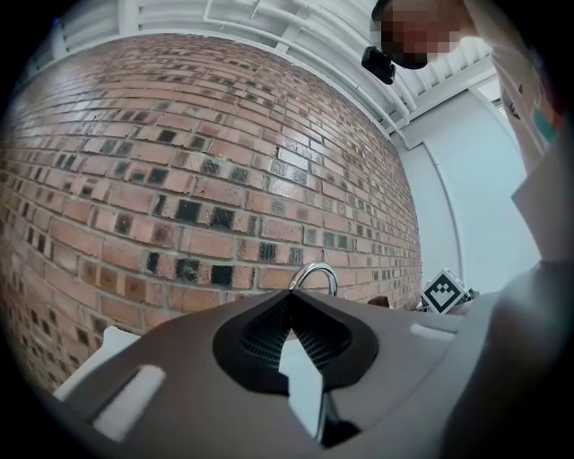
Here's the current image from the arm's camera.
### Tell me the distance from the camera to the faucet seen at x=333, y=280. (Unit: m)
0.302

### What is the depth value of pixel x=350, y=337? (Unit: m)
0.051

### From the camera, how far is pixel x=319, y=151? (Unit: m)
0.491

### Range to pixel x=404, y=280? (Unit: m)
0.704

